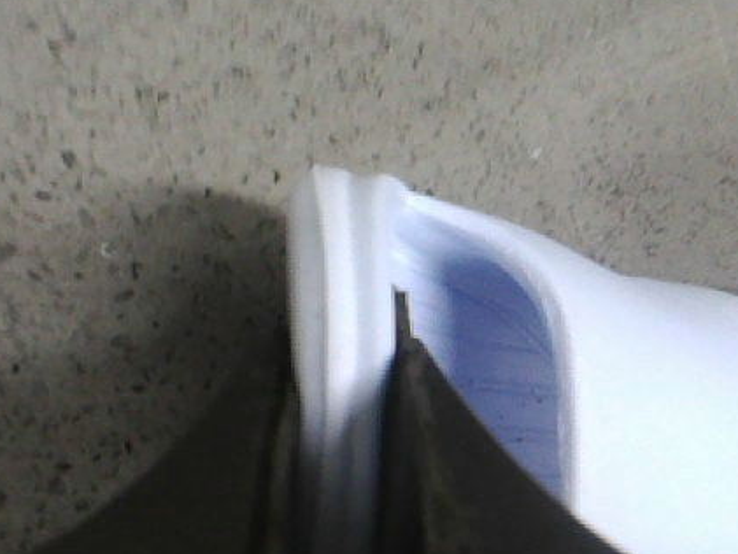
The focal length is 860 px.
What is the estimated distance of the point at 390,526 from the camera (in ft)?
0.336

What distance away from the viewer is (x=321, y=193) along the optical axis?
13.2 cm

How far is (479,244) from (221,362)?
5.4 cm

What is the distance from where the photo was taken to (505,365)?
0.169 metres

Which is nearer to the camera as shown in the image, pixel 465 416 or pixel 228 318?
pixel 465 416

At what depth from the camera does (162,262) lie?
163 millimetres

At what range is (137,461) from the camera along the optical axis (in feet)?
0.495

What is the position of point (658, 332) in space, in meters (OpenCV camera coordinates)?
(0.056, 0.010, 0.171)

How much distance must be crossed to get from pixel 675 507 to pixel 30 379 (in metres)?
0.113

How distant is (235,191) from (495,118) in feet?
0.331

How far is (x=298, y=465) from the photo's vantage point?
10.9cm

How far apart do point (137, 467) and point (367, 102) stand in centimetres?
10.6

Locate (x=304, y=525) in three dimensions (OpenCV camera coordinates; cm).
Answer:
(-0.8, 3.0, 10.9)

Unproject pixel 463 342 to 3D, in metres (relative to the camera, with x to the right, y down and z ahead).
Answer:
(0.018, 0.013, 0.170)

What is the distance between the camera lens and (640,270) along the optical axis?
28.5 cm

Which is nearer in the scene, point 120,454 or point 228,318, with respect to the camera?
point 120,454

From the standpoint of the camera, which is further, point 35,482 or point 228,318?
point 228,318

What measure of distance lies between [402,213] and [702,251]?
0.657 feet

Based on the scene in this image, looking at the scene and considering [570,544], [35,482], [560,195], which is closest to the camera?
[570,544]

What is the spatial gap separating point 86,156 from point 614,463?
0.108 metres

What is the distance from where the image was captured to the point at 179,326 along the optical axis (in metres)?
0.162

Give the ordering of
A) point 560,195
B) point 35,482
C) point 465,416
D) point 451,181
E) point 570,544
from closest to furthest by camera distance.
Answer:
point 570,544 < point 465,416 < point 35,482 < point 451,181 < point 560,195

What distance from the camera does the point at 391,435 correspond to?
10.8 centimetres
